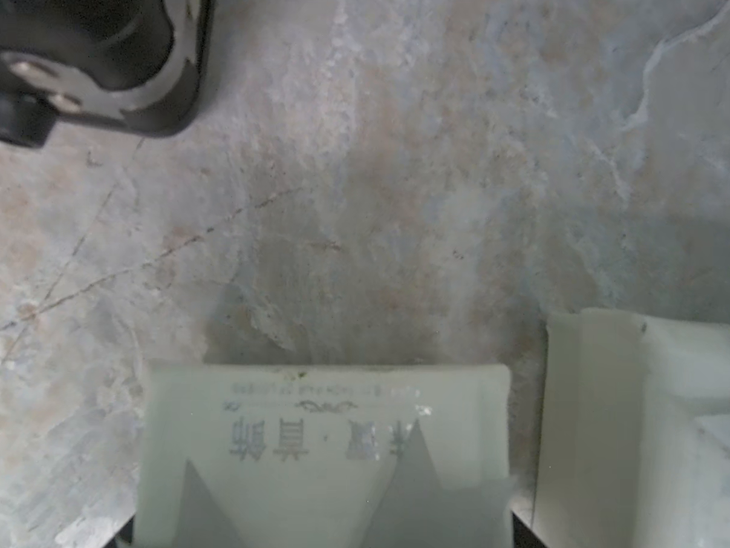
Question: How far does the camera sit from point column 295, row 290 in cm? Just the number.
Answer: 11.9

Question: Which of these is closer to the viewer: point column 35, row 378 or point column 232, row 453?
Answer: point column 232, row 453

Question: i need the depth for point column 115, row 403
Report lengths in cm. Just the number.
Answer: 10.8

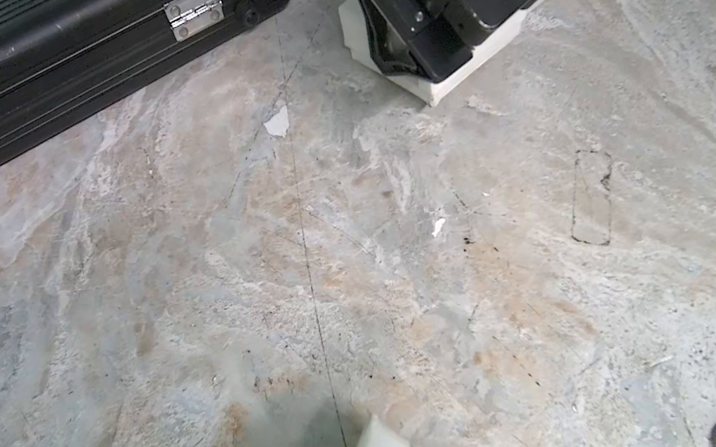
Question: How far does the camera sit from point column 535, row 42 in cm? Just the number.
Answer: 30.8

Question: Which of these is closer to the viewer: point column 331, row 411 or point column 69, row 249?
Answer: point column 331, row 411

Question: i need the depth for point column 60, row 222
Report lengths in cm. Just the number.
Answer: 25.9

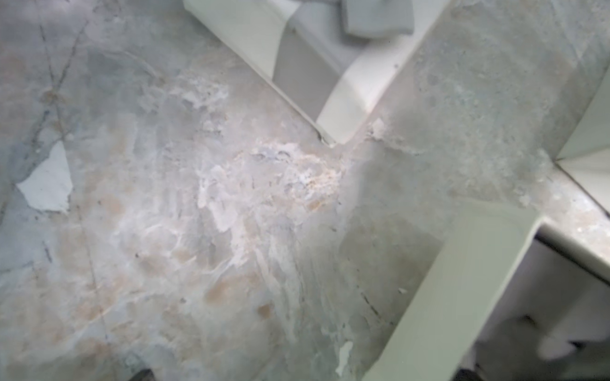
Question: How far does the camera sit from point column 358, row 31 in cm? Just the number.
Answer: 8.2

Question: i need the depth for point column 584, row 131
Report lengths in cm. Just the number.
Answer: 14.4

